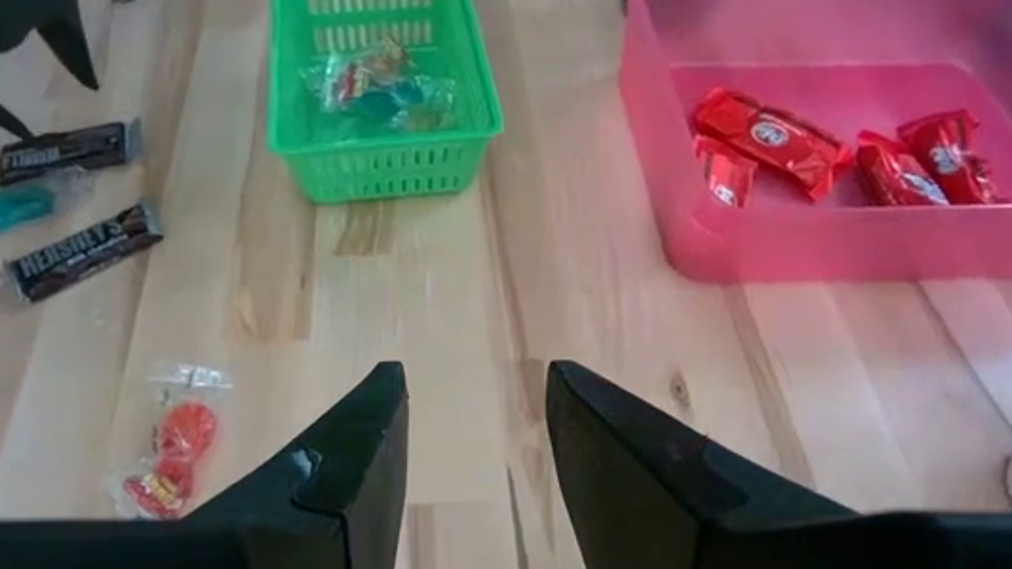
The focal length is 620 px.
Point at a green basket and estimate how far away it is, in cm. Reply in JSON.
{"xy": [343, 4], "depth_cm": 38.2}
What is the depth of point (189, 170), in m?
0.35
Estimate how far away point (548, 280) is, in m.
0.32
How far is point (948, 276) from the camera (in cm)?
31.3
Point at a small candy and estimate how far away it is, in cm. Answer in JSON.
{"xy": [765, 132], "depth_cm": 34.8}
